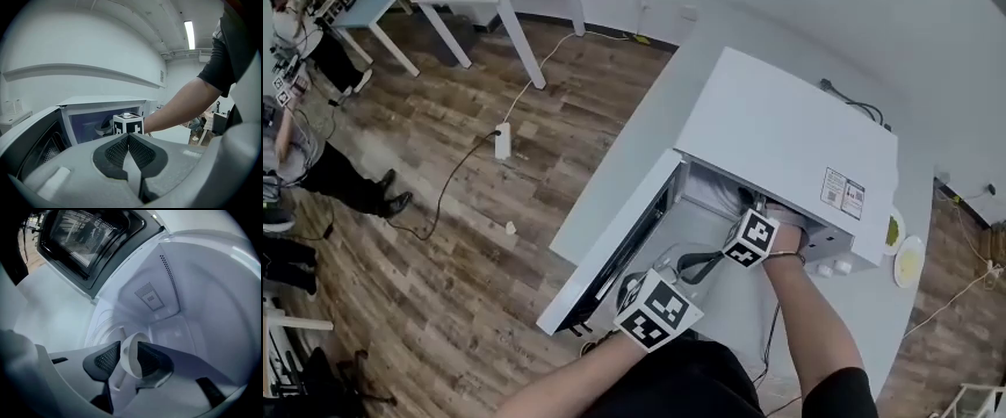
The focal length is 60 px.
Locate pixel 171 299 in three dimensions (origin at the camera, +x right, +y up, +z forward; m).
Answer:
(0.142, 0.043, 0.184)

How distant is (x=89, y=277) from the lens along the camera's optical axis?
0.130 m

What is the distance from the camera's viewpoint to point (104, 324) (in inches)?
5.33

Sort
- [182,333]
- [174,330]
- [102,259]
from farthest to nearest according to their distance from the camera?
[174,330] → [182,333] → [102,259]

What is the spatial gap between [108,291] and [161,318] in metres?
0.247

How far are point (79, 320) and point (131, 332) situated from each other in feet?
0.516

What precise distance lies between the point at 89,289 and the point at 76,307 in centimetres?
6.3

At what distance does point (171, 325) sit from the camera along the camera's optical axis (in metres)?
0.236

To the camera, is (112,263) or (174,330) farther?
(174,330)

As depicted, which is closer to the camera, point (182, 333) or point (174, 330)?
point (182, 333)

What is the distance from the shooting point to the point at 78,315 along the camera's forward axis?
0.462 feet

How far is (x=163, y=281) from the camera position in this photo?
131mm

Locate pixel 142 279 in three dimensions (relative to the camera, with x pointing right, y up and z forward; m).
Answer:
(0.032, 0.079, 0.137)

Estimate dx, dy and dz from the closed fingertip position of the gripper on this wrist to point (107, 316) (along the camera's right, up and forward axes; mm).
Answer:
(-49, 43, 46)

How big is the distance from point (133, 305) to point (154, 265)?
0.140m

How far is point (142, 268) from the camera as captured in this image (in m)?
0.101

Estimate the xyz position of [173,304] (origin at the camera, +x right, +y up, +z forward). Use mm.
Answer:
(161, 29, 200)

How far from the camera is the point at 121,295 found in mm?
164

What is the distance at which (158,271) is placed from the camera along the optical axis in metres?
0.107

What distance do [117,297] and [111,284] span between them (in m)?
0.039

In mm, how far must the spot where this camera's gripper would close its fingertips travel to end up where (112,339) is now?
43

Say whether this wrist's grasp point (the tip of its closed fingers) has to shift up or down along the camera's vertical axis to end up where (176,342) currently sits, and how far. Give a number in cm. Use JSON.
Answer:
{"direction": "down", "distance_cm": 6.6}

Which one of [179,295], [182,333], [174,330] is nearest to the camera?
[179,295]

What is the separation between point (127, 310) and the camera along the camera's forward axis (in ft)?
0.679

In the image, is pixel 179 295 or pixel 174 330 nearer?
pixel 179 295

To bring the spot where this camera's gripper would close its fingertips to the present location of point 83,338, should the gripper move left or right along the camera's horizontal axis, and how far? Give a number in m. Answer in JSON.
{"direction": "left", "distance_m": 0.112}

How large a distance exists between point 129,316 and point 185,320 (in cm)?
22.5
